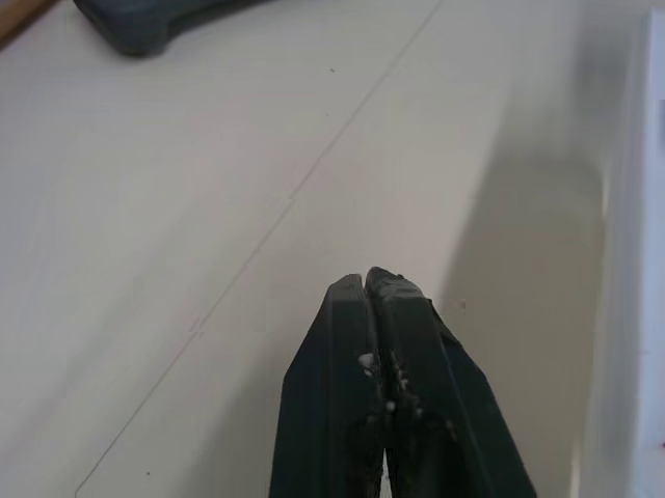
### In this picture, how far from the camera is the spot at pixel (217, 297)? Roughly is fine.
approx. 18 cm

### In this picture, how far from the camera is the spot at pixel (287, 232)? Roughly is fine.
approx. 20 cm

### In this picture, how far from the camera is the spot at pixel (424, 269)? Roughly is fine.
approx. 19 cm

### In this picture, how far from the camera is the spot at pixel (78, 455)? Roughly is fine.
approx. 14 cm

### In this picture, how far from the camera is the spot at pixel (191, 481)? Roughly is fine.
approx. 14 cm

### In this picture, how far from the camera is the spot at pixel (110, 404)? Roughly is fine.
approx. 15 cm

